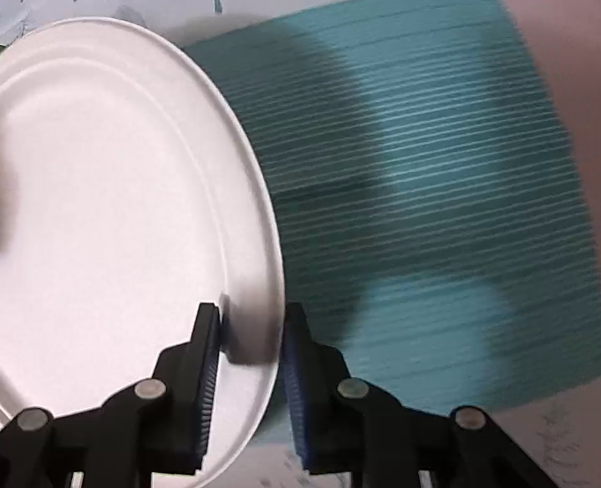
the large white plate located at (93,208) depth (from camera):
5.7 inches
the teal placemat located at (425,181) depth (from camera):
6.8 inches
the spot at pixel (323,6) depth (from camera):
7.8 inches
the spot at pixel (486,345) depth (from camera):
6.1 inches
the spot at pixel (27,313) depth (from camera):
6.3 inches
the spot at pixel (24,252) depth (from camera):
6.3 inches
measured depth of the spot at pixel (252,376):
4.6 inches
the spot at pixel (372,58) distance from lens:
7.3 inches
